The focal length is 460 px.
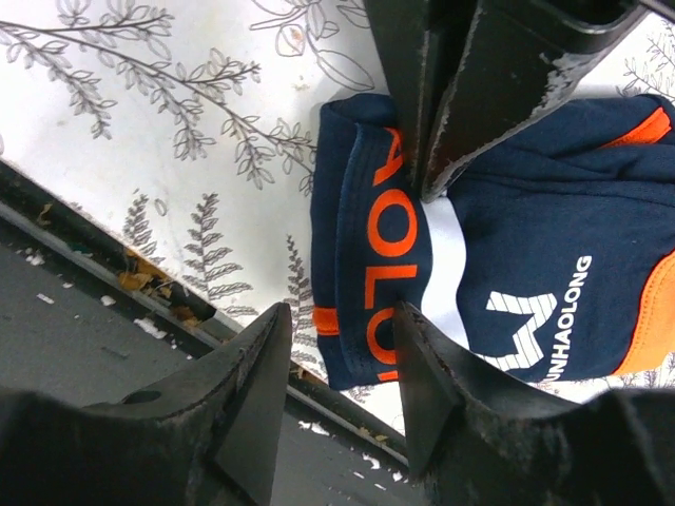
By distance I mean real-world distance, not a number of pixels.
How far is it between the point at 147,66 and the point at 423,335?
0.338ft

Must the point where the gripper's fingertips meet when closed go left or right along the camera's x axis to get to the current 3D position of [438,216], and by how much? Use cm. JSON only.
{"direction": "right", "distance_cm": 3.2}

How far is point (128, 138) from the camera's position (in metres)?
0.13

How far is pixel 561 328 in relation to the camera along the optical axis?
0.558ft

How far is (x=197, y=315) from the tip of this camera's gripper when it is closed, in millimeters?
50

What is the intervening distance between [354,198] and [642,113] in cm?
11.3

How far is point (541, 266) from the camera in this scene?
155mm

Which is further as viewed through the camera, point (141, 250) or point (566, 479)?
point (141, 250)

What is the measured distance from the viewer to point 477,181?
150 mm

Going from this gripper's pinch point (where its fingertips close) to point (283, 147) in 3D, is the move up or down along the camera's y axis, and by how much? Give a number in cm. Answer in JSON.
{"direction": "up", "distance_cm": 5.3}

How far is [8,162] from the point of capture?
12.2 cm

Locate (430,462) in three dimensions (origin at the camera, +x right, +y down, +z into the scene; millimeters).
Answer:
(18, 39, 85)

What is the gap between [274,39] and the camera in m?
0.13

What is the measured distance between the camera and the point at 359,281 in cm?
14.6

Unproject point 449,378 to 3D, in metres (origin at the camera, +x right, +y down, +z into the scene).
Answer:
(0.021, 0.023, 0.083)

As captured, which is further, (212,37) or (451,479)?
(212,37)

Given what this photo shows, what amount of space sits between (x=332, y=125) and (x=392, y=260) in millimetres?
46

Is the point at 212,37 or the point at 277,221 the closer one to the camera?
the point at 212,37

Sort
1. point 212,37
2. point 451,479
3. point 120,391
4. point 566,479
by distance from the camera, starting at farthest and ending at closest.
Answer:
point 120,391, point 212,37, point 451,479, point 566,479

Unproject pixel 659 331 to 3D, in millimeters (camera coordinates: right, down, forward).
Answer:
(126, 31, 175)

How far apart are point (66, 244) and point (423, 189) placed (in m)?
0.11

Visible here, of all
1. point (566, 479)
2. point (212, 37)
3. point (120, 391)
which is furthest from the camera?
point (120, 391)

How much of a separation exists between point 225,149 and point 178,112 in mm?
16

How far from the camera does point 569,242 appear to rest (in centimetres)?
15.4

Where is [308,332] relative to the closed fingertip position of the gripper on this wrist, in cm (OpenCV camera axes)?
(-1.2, 0.9, 1.7)

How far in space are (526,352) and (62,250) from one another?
16.2cm

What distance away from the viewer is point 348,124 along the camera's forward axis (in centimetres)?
13.3
